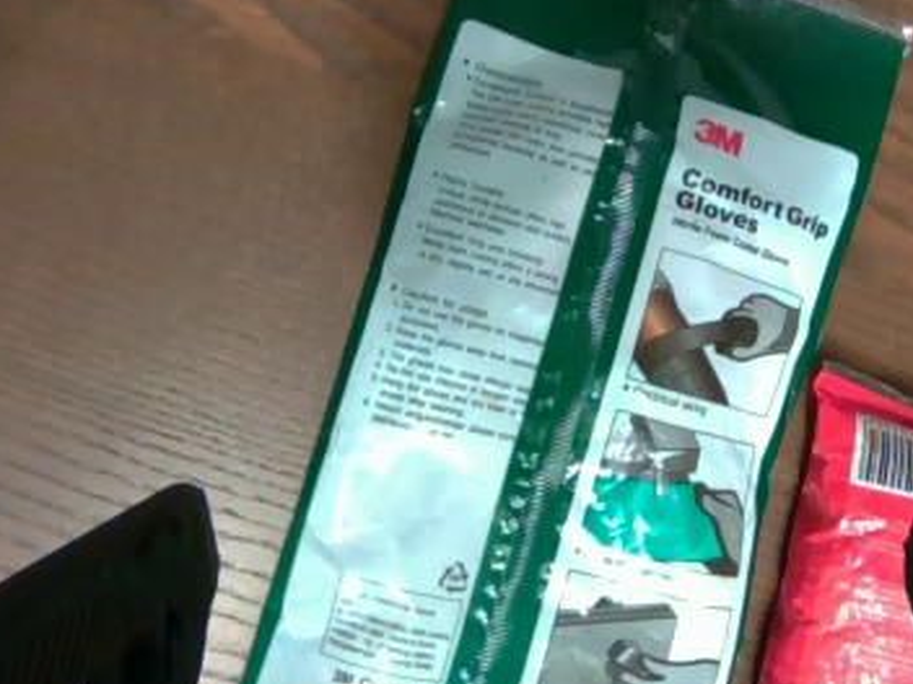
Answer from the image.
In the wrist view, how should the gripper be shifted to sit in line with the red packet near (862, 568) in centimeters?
8.7 to the right; 11.6 down
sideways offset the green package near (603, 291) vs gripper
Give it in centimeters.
1.4 to the right
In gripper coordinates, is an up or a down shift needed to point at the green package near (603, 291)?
down
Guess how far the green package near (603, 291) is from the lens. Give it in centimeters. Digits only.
24.1
